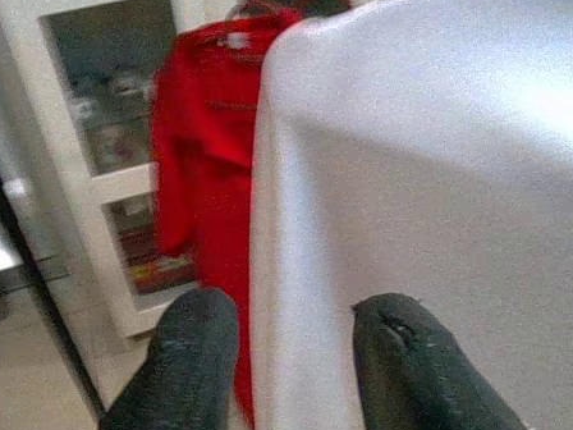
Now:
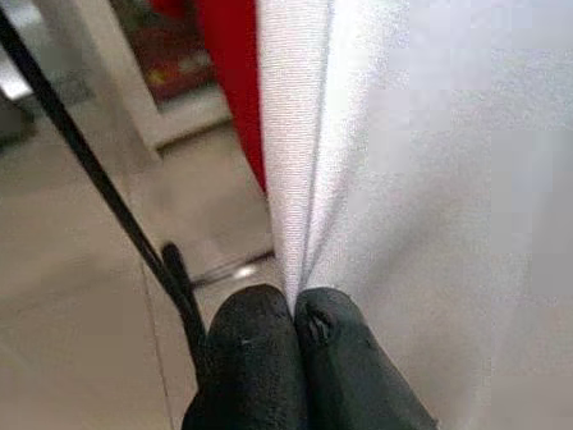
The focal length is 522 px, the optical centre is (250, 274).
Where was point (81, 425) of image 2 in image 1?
out of view
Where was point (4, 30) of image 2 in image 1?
[32, 276]
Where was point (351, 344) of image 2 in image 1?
on the gripper
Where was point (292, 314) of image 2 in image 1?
on the gripper
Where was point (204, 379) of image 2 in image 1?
on the gripper
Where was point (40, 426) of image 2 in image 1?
out of view
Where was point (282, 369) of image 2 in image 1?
on the gripper
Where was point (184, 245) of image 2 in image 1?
out of view
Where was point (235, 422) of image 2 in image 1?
on the gripper
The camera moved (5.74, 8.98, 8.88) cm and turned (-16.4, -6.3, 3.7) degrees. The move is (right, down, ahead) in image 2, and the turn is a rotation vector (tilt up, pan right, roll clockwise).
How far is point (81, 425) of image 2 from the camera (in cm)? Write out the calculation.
Same point in image 1: out of view, so can't triangulate
Estimated depth ≈ 86.4 cm
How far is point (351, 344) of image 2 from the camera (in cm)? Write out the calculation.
Same point in image 1: it moves with the camera, so can't triangulate
Estimated depth ≈ 7.2 cm
